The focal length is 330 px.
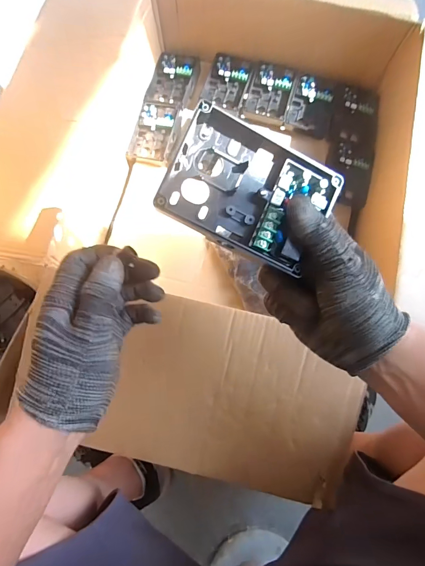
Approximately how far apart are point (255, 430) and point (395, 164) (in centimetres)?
46.7

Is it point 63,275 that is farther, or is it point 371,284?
point 63,275

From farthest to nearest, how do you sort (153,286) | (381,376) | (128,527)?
(128,527) → (153,286) → (381,376)

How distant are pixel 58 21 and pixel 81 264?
564 mm

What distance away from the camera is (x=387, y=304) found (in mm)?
238

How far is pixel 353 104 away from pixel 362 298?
0.601 m

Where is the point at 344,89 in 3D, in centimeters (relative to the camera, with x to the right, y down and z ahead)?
(26.8, -39.1, 66.1)

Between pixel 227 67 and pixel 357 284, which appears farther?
pixel 227 67

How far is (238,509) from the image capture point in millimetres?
699

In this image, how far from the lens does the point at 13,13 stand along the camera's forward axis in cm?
96.7

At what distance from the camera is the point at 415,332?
0.818 feet

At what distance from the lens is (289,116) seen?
664 millimetres

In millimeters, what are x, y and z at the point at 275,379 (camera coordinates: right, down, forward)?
(83, 127, 430)

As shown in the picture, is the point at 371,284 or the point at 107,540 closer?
the point at 371,284

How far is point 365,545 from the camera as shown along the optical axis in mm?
379

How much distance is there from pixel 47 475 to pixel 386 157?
2.184 feet

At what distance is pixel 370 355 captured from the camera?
25.1 cm

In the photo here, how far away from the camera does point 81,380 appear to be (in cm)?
22.8

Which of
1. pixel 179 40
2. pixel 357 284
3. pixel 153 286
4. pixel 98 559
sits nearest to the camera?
pixel 357 284

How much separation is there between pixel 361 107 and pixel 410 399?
2.067ft

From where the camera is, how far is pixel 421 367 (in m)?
0.245

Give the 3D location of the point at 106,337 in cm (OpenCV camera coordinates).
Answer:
(-7.9, 4.0, 24.2)

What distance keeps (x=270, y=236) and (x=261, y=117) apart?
1.709ft
